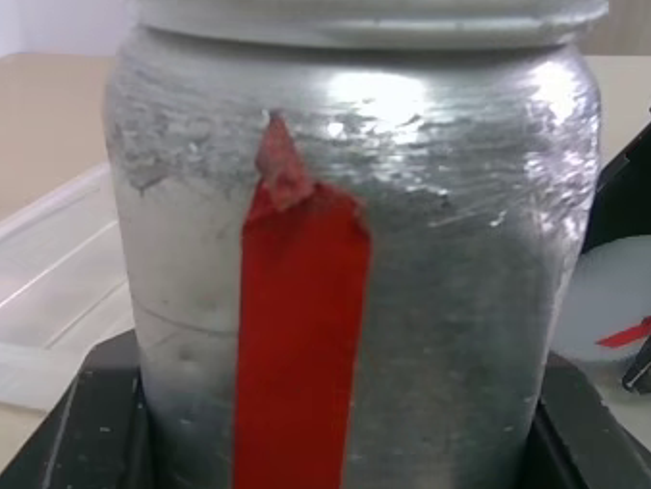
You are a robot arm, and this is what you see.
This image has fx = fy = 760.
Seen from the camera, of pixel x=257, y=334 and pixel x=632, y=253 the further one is pixel x=632, y=253.
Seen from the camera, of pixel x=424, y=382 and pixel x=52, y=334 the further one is pixel x=52, y=334.
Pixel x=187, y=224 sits 6.2 centimetres from the camera.
